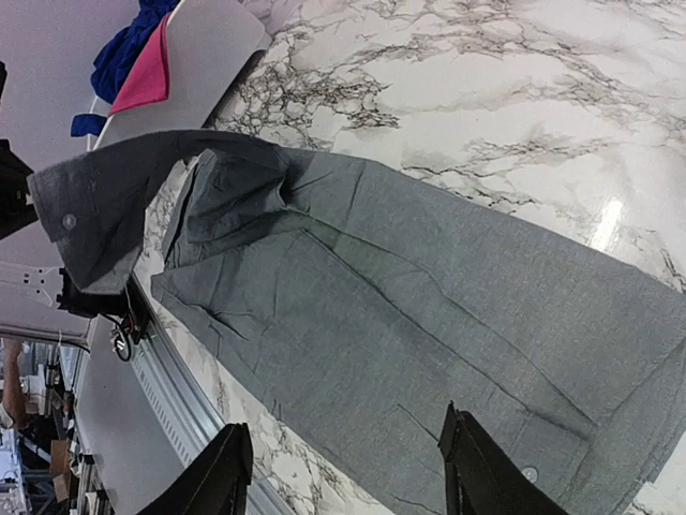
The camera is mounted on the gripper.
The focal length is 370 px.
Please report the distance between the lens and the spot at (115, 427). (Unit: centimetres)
around 60.3 cm

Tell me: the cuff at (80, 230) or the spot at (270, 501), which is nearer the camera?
the cuff at (80, 230)

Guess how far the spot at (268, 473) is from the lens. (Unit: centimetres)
around 34.3 cm

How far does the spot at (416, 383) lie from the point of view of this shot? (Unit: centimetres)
around 27.1 cm

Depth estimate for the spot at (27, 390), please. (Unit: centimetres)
around 102.0 cm

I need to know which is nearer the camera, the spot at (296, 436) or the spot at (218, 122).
the spot at (296, 436)

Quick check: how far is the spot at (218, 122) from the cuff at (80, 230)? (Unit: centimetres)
around 37.2 cm

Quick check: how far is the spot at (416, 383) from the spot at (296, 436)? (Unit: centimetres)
around 14.3 cm

